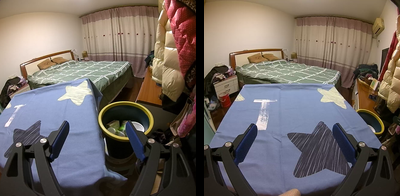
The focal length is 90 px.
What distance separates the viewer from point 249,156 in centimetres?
18.3

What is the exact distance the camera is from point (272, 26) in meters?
2.29

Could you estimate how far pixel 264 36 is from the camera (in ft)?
7.33

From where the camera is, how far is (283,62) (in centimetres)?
259.5

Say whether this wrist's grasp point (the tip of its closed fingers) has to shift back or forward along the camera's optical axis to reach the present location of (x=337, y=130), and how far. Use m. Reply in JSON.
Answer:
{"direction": "back", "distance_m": 0.028}

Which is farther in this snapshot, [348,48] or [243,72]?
[348,48]

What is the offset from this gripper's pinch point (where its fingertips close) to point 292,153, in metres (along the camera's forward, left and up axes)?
(0.090, 0.011, -0.114)

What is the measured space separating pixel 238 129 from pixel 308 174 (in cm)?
26.7

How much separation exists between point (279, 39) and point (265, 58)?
102.6cm

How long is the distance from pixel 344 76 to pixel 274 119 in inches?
122.62

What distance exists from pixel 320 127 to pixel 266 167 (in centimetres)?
22.1

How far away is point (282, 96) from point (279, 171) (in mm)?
382

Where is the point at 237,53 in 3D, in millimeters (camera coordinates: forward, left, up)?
(1726, 1599, 1141)

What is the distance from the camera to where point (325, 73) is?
1843 mm

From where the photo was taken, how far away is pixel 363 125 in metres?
0.33

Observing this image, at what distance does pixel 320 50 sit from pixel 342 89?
157.1 cm

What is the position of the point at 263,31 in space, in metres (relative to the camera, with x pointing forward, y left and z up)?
(2.123, 1.121, 2.053)

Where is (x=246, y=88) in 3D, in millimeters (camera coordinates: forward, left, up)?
(510, 346, 63)

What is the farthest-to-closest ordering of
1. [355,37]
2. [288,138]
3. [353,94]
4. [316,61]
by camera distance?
[316,61]
[355,37]
[353,94]
[288,138]

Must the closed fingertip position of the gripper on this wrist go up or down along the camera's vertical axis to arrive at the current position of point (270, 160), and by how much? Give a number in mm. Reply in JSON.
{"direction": "down", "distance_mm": 125}

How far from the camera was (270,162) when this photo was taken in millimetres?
184

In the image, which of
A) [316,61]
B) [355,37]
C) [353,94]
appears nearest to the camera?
[353,94]

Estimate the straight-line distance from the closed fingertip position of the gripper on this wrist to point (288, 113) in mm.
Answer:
251

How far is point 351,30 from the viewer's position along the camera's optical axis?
2156 mm

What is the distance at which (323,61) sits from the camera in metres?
3.12

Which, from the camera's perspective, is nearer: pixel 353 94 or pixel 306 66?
pixel 353 94

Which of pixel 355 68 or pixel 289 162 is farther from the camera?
pixel 355 68
